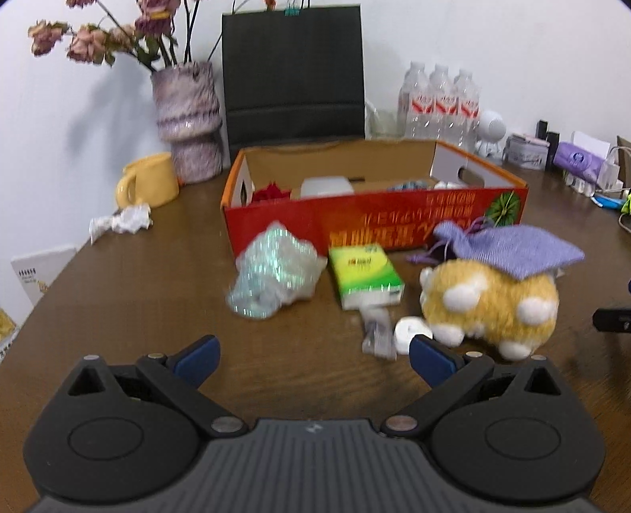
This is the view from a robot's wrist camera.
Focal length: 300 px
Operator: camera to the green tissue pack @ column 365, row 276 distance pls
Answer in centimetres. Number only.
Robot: 23.7
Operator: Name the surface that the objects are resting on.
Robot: A dark brown wooden table
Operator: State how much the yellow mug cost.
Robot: Can't tell from the photo
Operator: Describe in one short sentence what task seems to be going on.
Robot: A robot gripper seems to be about to pick up or sort small items on a table, perhaps using the open box.
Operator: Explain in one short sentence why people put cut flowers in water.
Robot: Water keeps cut flowers from wilting quickly, so they stay fresh for longer.
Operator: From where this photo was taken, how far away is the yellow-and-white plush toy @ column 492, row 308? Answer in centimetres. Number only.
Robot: 16.5
